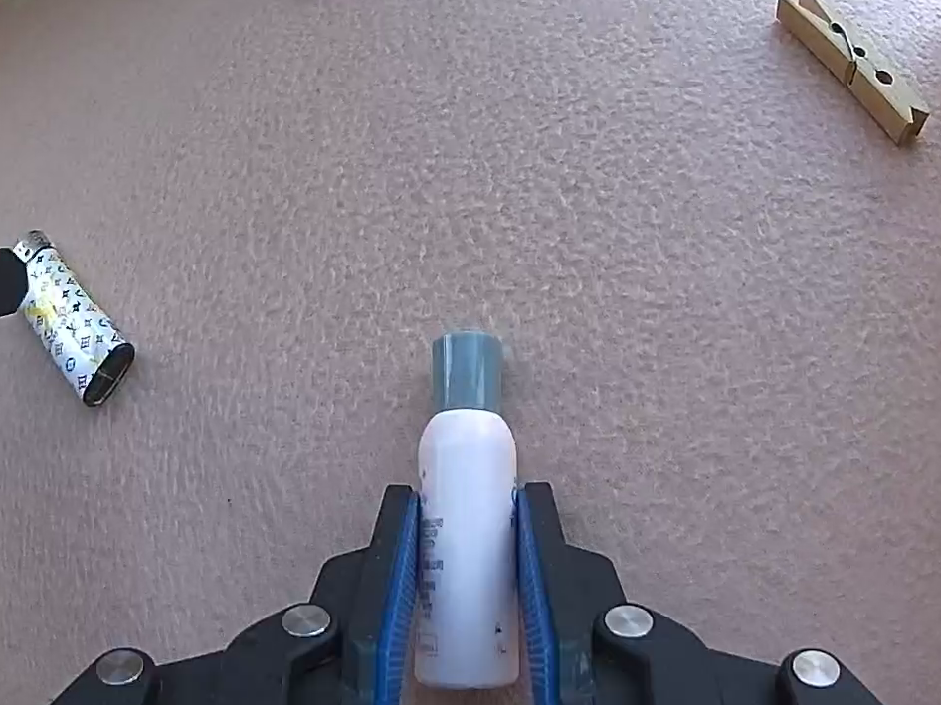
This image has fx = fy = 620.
Operator: Suppose a pointer is wrongly resting on the small white bottle at x=463, y=451 instead of the wooden clothespin. To fix it, should it slide right or left in the picture?
Robot: Right.
Operator: Would a line sliding down from the top of the photo reach the wooden clothespin before the small white bottle at x=463, y=451?
Robot: Yes.
Operator: Seen from the reverse side of a transparent slide of this photo, which side of the small white bottle at x=463, y=451 is the wooden clothespin on: left or right?
Robot: Left.
